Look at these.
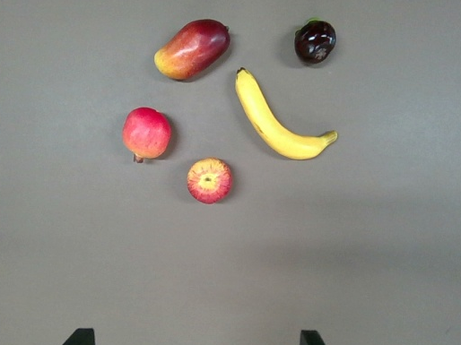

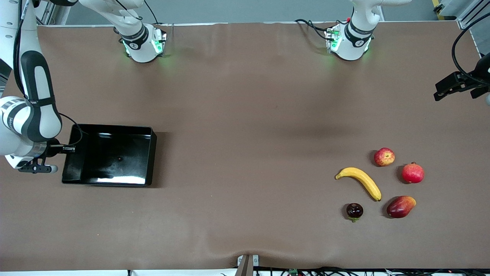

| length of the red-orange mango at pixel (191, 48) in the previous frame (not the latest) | 4.6 inches |
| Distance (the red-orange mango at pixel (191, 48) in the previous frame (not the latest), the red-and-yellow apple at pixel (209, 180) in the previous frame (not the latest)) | 7.9 inches |
